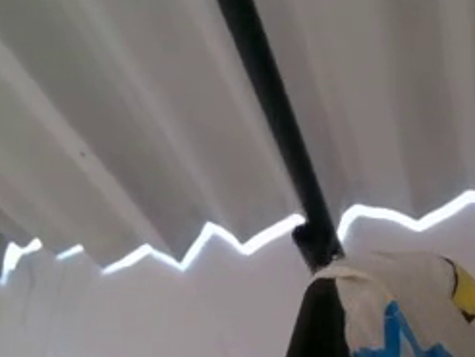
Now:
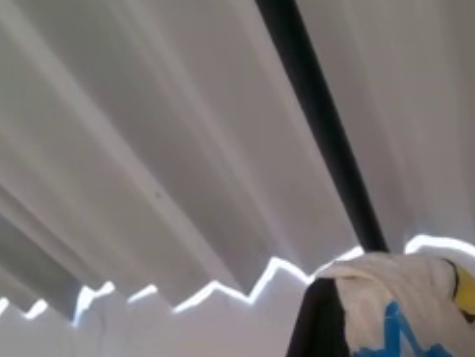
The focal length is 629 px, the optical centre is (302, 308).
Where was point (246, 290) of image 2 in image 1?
[178, 255]
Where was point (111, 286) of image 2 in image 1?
[38, 243]
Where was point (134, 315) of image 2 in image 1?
[63, 273]
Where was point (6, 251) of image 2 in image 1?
out of view
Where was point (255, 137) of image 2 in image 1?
[190, 90]
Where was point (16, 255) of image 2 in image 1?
out of view
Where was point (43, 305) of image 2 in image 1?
out of view
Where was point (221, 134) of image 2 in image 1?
[154, 85]
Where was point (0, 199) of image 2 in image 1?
out of view
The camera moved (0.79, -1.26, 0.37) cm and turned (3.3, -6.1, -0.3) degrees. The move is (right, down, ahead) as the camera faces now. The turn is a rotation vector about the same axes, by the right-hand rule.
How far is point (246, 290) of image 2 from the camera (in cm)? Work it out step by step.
Match in image 1: (178, 255)
Lens distortion: small
With the camera's turn undone = (178, 255) rotated by (-3.3, 6.1, 0.3) degrees = (247, 291)
Parallax in x = 247 - 246 = 1 px, too small to triangulate
Depth by eye ≈ 152.8 cm
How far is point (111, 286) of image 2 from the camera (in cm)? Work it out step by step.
Match in image 1: (38, 243)
Lens distortion: small
With the camera's turn undone = (38, 243) rotated by (-3.3, 6.1, 0.3) degrees = (115, 280)
Parallax in y = 280 - 286 = -6 px, too small to triangulate
Depth by eye ≈ 165.2 cm
